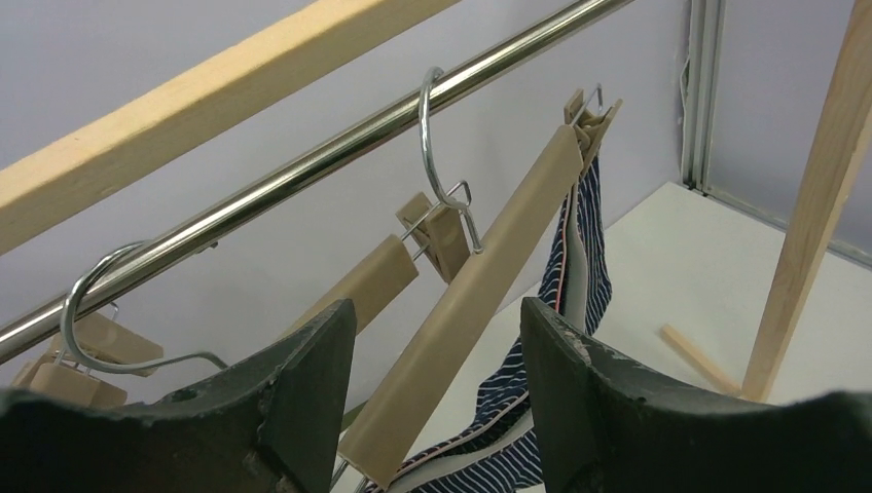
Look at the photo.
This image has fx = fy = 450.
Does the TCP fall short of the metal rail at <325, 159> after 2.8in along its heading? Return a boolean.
false
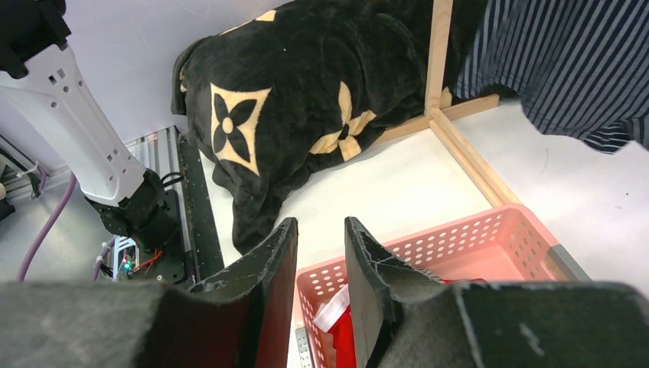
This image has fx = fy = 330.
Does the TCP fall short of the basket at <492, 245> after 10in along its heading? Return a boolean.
false
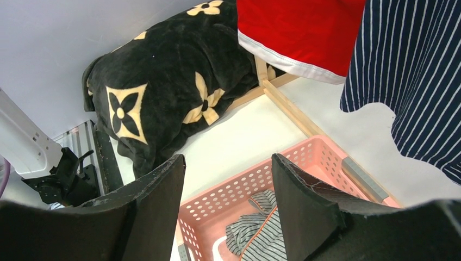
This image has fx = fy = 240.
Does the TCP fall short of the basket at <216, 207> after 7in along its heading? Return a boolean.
false
